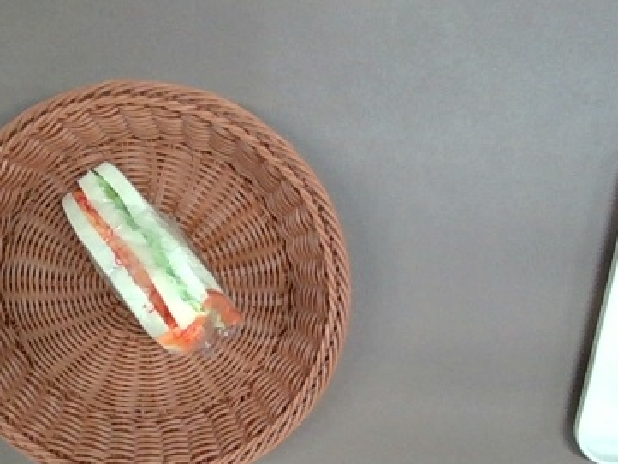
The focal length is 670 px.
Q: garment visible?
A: no
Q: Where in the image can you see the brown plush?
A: The camera can't see the brown plush from here.
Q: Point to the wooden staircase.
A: The camera can't see the wooden staircase from here.
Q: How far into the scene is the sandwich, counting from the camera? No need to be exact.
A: 41 centimeters
